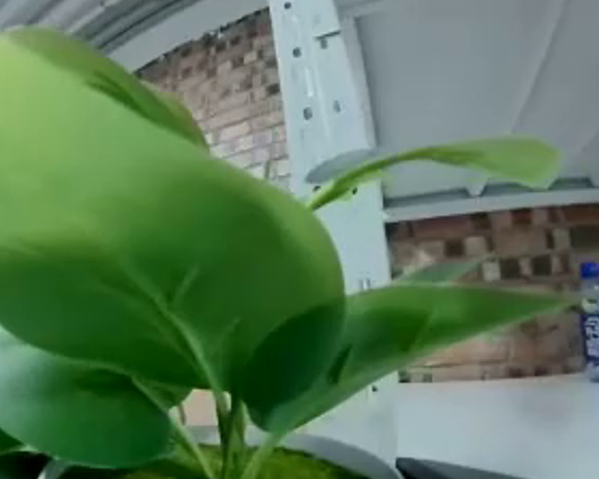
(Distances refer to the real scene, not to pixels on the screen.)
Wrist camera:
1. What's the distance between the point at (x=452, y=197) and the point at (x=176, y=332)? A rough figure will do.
Around 79 centimeters.
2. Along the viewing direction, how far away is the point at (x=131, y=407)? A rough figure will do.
I'd say 5 centimeters.
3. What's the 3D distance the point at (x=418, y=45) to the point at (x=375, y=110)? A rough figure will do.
I'd say 11 centimeters.
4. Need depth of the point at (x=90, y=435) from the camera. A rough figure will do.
It's about 5 centimeters away.
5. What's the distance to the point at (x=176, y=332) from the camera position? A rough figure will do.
The depth is 5 centimeters.
